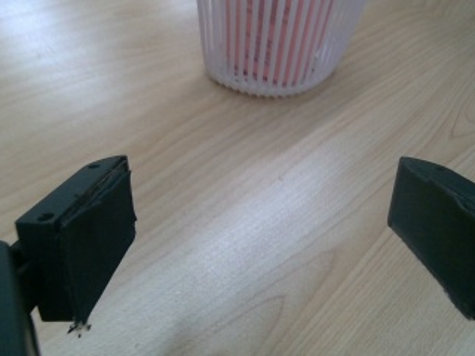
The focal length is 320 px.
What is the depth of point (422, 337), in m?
0.154
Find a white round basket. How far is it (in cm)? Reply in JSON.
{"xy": [275, 40], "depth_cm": 20.1}
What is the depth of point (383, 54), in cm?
29.9
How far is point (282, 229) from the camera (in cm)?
18.3
